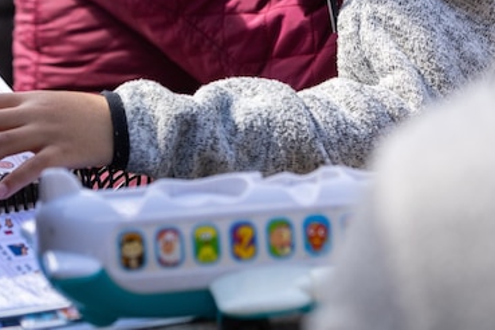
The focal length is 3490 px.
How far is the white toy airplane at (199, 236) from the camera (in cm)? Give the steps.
Edge pixels: (33, 248), (336, 246)
Actual size ≈ 15.3 cm
Size in the image = √((336 - 33)² + (248 - 246)²) = 303 px
Depth = focal length · actual size / size in the image = 3490 · 15.3 / 303 = 176.2 cm
